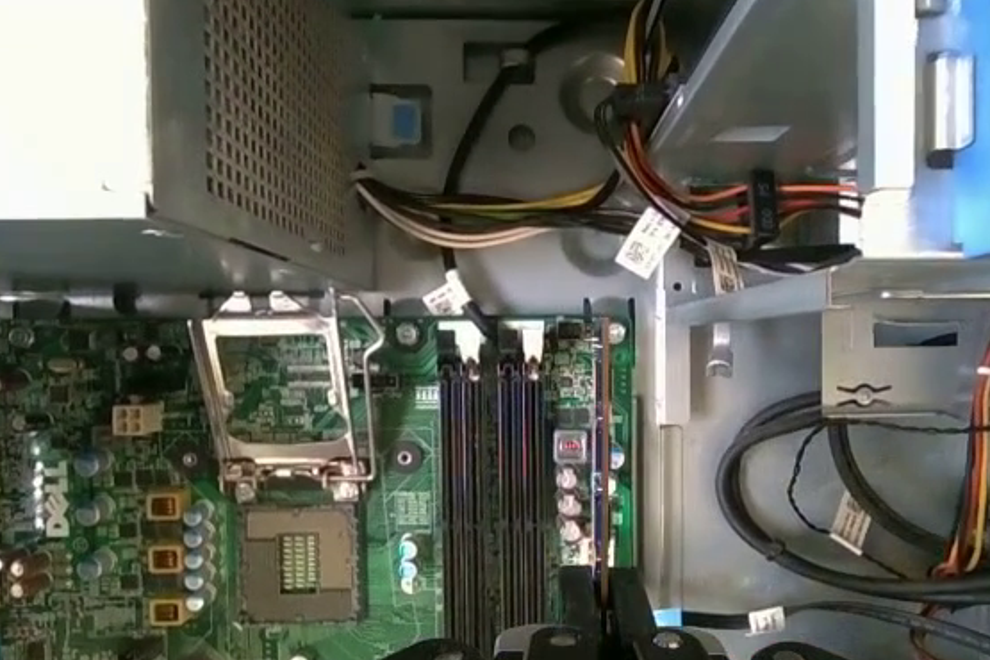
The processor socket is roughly 3.9 cm across.
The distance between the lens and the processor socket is 24.5 cm.
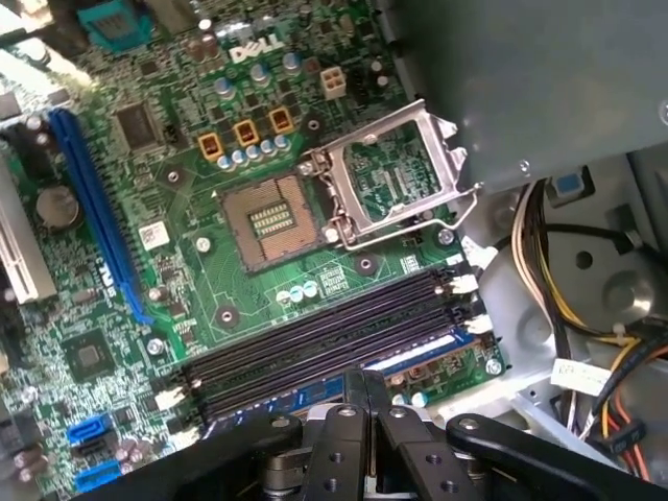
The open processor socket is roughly 3.9 cm across.
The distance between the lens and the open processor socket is 20.6 cm.
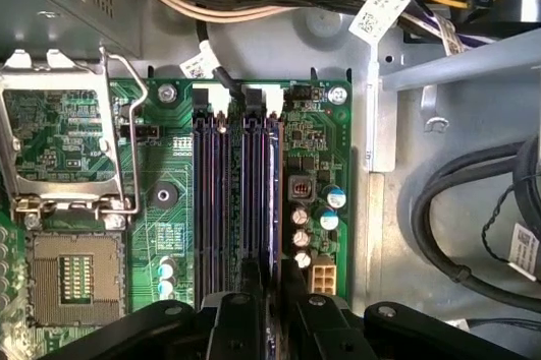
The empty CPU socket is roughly 4.0 cm across.
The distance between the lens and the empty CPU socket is 17.2 cm.
